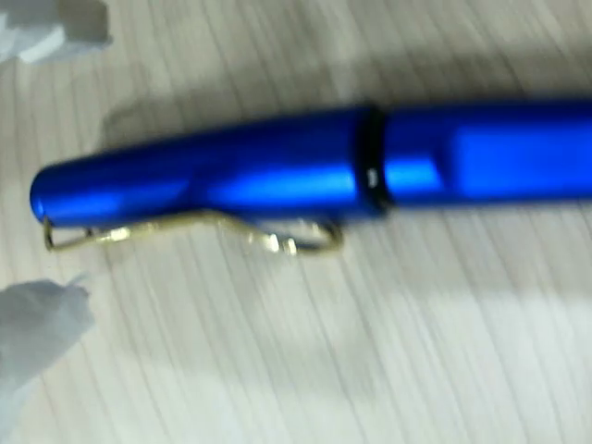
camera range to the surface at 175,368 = 8 centimetres.
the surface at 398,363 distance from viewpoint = 6 centimetres.
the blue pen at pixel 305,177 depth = 6 centimetres.
